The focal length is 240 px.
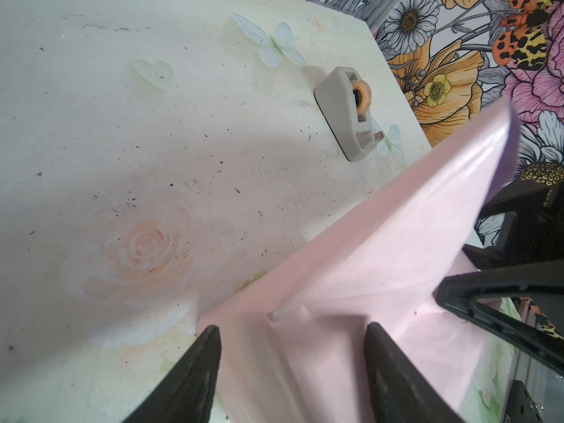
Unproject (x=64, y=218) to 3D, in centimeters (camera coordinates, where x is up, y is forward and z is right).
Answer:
(-0.4, 16.8, -14.5)

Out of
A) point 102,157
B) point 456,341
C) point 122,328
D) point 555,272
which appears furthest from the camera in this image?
point 102,157

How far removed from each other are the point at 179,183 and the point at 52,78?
11.6 centimetres

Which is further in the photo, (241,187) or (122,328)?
(241,187)

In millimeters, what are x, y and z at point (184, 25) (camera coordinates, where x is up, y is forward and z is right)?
(199, 271, -110)

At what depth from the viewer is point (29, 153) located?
169 mm

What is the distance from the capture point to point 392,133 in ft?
1.45

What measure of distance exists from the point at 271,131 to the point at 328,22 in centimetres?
32.5

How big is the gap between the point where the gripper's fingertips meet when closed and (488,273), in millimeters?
95

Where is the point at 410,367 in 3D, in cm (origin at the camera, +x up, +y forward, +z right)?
(-4.3, 7.0, 3.8)

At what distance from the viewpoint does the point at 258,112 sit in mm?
285

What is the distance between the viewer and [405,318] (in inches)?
4.25

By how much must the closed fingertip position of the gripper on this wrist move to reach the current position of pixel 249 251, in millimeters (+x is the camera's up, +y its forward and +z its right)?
(14, 129, -34)

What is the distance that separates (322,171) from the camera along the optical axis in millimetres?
308

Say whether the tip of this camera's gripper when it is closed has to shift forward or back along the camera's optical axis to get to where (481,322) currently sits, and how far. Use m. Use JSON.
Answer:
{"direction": "forward", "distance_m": 0.020}

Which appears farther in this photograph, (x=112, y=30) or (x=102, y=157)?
(x=112, y=30)

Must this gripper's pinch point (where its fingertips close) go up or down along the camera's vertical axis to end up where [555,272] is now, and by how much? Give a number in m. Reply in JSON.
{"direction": "up", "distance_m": 0.024}

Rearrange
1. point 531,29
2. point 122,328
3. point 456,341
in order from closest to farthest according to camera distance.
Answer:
point 456,341, point 122,328, point 531,29

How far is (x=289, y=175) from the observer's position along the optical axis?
0.28 m

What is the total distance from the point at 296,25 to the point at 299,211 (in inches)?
12.53

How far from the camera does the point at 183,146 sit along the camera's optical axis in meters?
0.23

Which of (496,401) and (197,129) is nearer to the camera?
(197,129)

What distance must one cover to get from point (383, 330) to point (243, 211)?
171 millimetres

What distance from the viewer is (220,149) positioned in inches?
9.56

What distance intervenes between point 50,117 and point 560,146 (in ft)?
2.38

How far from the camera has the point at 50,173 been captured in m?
0.17

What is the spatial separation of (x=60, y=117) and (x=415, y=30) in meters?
0.69
